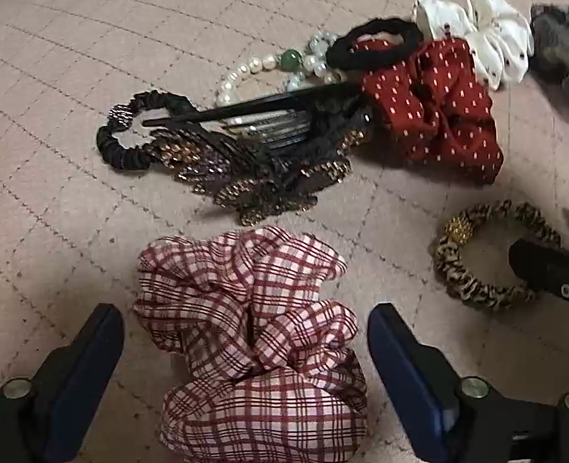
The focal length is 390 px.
How far apart are point (43, 312) and point (264, 237) in real space, point to point?

about 10.3cm

How far apart are point (316, 184) and point (235, 400) in real space, point to point?

about 8.8cm

How far apart are point (185, 14) and point (11, 84) in real space, point to point?

about 13.6cm

